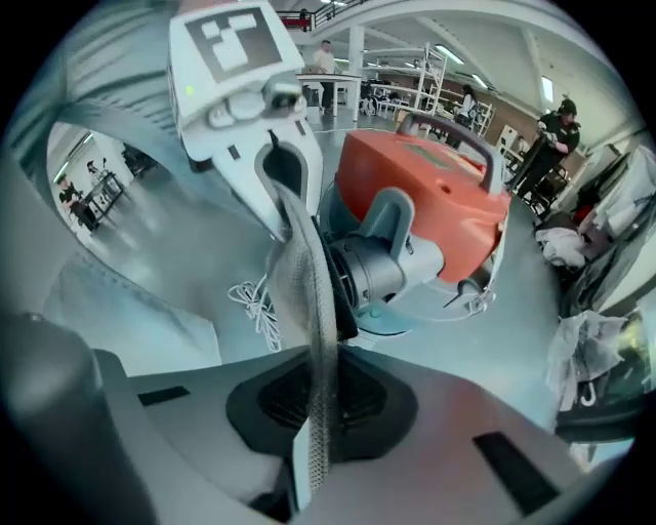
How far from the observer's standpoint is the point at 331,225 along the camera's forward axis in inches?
7.74

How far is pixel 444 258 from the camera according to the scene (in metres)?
0.12

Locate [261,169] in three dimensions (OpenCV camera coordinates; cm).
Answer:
(-5.4, -8.0, 11.0)

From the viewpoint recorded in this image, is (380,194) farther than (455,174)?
No

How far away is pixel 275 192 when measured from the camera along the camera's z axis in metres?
0.12

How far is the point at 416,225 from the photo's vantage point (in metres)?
0.11

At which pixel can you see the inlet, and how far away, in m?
[373, 269], 0.108 m

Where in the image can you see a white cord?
(250, 303)

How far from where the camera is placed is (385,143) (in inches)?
4.92

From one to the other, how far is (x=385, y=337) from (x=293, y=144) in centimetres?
43.2

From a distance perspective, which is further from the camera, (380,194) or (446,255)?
(446,255)

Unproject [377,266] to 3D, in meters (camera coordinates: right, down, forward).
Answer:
(0.036, 0.000, 0.109)

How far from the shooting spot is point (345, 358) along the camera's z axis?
3.54 inches

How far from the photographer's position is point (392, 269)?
4.37 inches

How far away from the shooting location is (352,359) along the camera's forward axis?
87 millimetres

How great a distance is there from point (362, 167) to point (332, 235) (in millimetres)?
89

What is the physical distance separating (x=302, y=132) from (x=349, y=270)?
13.0cm

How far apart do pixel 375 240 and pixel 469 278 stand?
5.04 inches

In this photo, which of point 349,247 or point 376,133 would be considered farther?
point 376,133
